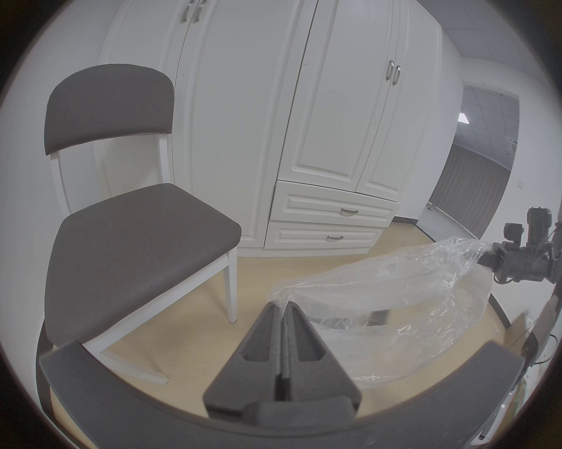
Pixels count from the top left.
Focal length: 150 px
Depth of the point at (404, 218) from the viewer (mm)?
1768 mm.
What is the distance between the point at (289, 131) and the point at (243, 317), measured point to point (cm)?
71.8 cm.
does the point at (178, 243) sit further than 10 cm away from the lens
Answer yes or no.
Yes.
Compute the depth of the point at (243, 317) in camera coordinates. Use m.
0.530 m.
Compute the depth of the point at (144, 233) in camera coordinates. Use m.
0.211 m.
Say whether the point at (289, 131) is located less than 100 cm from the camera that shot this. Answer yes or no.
Yes.
